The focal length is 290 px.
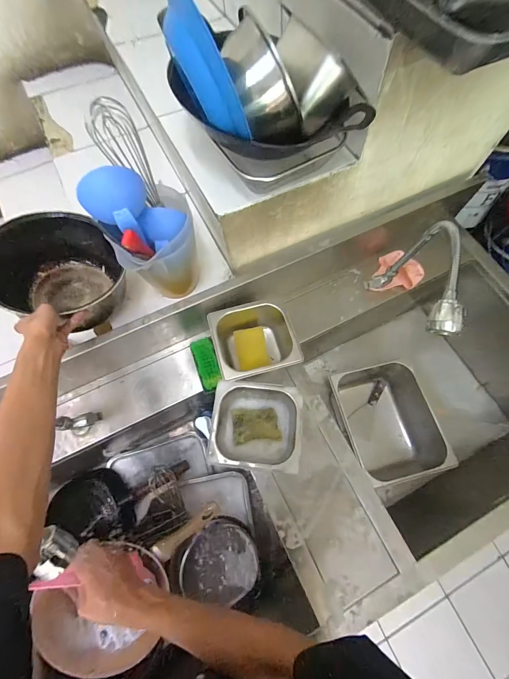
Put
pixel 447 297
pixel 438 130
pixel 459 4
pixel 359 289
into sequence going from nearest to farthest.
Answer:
pixel 459 4
pixel 447 297
pixel 438 130
pixel 359 289

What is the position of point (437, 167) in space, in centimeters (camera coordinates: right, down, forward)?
(44.0, -41.4, 68.8)

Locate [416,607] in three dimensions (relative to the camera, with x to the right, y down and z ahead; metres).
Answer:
(0.682, 1.131, 1.209)

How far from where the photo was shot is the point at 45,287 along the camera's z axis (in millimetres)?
634

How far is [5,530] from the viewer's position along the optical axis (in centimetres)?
26.1

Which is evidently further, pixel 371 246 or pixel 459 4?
pixel 371 246

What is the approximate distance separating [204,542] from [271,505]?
0.309m

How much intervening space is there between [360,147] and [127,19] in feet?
2.503

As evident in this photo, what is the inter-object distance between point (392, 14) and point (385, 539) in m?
0.866

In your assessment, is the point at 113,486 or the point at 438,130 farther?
the point at 113,486

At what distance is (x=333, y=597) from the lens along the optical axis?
55.1cm

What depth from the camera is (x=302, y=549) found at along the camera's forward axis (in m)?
0.578

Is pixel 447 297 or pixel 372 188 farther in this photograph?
pixel 372 188

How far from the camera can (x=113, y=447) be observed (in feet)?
2.919

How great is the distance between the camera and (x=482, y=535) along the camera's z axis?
1.347 metres

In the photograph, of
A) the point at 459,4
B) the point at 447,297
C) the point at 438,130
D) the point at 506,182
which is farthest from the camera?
the point at 506,182

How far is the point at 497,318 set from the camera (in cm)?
88.7

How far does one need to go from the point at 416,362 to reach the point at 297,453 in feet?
3.078

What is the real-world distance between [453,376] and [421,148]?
833 mm

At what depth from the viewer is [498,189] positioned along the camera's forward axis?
121.4cm

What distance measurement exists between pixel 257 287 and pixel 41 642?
0.966m

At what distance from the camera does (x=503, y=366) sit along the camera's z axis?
0.915 metres

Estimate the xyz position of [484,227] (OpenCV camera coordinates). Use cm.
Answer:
(108.5, -52.6, 135.2)
